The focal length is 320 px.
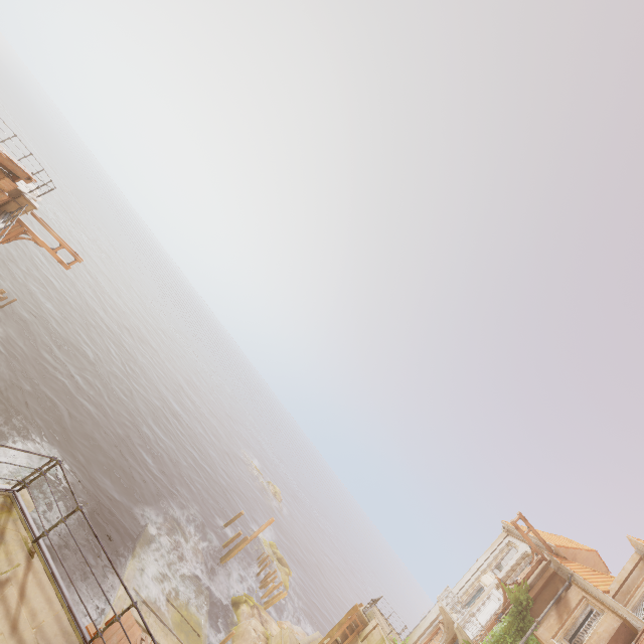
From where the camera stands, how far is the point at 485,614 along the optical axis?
73.4ft

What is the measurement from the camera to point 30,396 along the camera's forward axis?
72.6ft

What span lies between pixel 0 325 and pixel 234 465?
41627 mm

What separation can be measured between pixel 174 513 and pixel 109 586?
1138cm

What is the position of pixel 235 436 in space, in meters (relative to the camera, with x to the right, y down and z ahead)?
(-19.74, 26.20, 73.88)

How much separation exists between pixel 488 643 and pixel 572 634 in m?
4.89

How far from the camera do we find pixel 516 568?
939 inches

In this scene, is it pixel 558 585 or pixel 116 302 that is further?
pixel 116 302

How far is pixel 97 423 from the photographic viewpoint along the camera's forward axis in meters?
27.2

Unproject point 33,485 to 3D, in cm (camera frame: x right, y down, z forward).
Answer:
(-1536, 871, 1716)

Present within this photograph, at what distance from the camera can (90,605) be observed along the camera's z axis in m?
15.5

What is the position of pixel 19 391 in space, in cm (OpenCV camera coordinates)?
(-2019, 467, 2150)

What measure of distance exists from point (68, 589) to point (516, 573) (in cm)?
2821

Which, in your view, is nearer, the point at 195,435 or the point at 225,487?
the point at 225,487

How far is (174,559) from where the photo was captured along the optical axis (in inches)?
895

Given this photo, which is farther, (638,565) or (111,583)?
(638,565)

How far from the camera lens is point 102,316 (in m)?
46.9

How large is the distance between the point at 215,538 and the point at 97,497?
15297 millimetres

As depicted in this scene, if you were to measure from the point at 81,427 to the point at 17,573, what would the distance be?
2328cm

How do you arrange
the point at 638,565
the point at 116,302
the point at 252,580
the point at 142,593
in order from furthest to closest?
the point at 116,302, the point at 252,580, the point at 638,565, the point at 142,593

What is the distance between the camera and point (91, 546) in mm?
18234

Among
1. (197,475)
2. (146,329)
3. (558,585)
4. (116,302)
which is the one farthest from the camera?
(146,329)

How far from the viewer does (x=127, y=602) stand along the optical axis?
16.5 m
